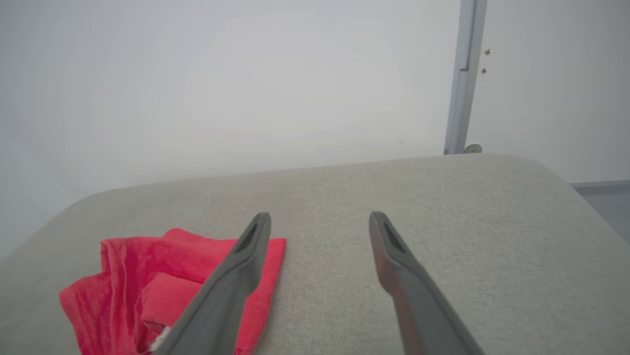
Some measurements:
Q1. In this image, which is closer: point (75, 82) or point (526, 20)?
A1. Point (526, 20), it seems.

Q2. Give me the range from the camera to point (123, 178).
A2. Looks like 776 millimeters.

Q3. How far does the camera sit from point (256, 48)?
A3. Roughly 524 millimeters from the viewpoint.

Q4. Say how far point (256, 48) is from point (123, 178).
A4. Approximately 623 millimeters.

Q5. How far into the scene is point (519, 22), counting from the camera?
A5. I'd say 483 millimeters.

Q6. What's the z-distance of point (65, 220) from the camera?
A6. It's about 523 millimeters away.

Q7. Depth estimate for point (264, 40), please.
A7. Its depth is about 513 millimeters.

